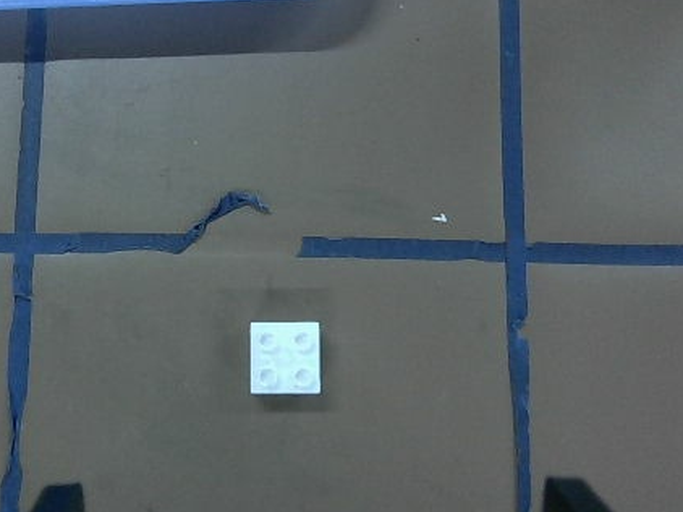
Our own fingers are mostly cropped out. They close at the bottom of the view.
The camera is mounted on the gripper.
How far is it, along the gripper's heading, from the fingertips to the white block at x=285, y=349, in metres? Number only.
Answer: 0.18
